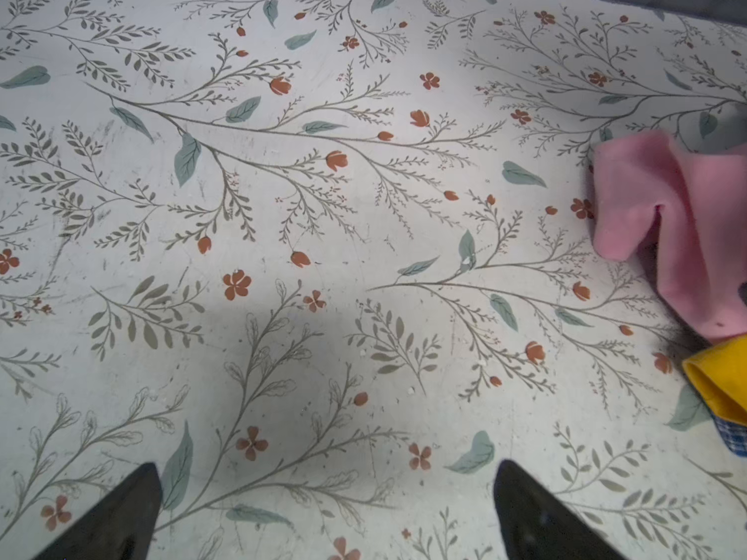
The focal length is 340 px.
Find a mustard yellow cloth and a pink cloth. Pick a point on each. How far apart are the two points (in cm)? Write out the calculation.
Mustard yellow cloth: pixel (720, 369), depth ≈ 17.5 cm
Pink cloth: pixel (723, 205), depth ≈ 17.3 cm
Gap across the image ≈ 8.0 cm
Depth gap = 17.5 - 17.3 = 0.2 cm
Distance = √(gap across the image² + depth gap²) = √(8.0² + 0.2²) = 8.0 cm
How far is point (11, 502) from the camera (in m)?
0.15
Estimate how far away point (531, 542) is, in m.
0.08
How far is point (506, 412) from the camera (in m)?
0.18
